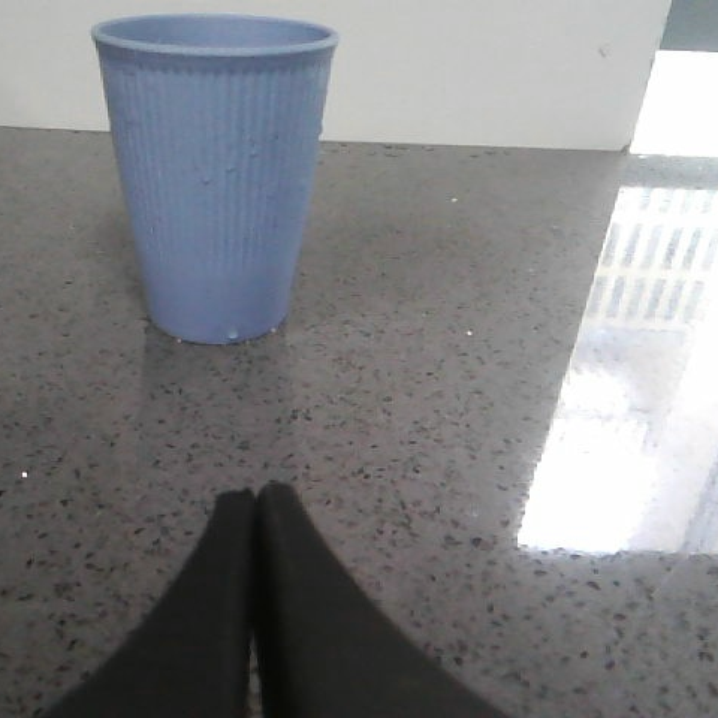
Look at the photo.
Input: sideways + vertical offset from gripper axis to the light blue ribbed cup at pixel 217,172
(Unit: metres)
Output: left: 0.012 metres / up: 0.040 metres
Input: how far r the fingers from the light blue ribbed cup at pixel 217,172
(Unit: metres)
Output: 0.147 metres
